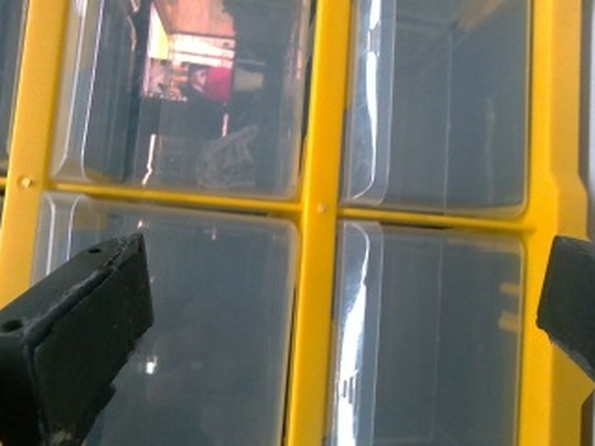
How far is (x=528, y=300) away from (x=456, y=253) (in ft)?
0.121

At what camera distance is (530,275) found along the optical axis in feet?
0.531

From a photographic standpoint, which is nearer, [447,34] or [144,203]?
[144,203]

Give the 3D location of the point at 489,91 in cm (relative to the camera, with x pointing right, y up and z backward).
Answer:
(8.1, 5.5, -16.7)

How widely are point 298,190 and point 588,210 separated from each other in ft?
0.405

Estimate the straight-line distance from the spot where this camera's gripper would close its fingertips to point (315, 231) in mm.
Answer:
31

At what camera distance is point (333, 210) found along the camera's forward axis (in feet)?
0.477

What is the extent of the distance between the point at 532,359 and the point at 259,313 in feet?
0.362

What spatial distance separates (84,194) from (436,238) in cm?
12.7

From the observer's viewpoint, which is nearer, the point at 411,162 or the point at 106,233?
the point at 106,233

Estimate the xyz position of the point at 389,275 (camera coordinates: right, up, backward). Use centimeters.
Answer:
(3.5, -2.0, -15.1)

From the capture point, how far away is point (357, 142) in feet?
0.479

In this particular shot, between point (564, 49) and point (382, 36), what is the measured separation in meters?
0.082

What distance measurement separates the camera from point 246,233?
14.4cm

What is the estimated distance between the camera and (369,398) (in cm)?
14.1

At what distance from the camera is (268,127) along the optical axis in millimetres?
151

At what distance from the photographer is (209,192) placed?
14.5cm

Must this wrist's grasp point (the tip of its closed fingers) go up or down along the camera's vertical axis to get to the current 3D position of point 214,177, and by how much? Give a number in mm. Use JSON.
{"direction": "up", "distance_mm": 24}

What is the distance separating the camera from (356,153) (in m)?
0.146

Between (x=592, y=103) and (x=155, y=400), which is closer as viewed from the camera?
(x=155, y=400)

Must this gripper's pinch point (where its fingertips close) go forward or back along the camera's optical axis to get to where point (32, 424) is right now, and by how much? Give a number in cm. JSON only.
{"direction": "back", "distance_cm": 5.4}

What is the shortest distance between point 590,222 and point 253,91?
148 mm

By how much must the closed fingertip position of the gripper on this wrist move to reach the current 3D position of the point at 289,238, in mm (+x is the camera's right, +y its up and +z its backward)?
(-16, 2, -32)

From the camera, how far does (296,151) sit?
0.152 m

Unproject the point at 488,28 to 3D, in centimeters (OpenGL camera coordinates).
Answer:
(8.1, 8.3, -16.9)
